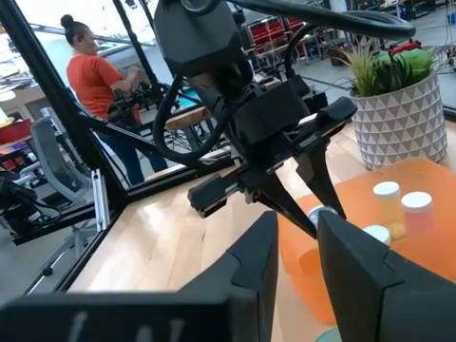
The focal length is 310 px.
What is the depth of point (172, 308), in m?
0.034
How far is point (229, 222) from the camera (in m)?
0.508
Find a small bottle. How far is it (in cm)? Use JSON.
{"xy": [417, 200], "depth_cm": 28.8}
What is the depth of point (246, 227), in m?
0.479
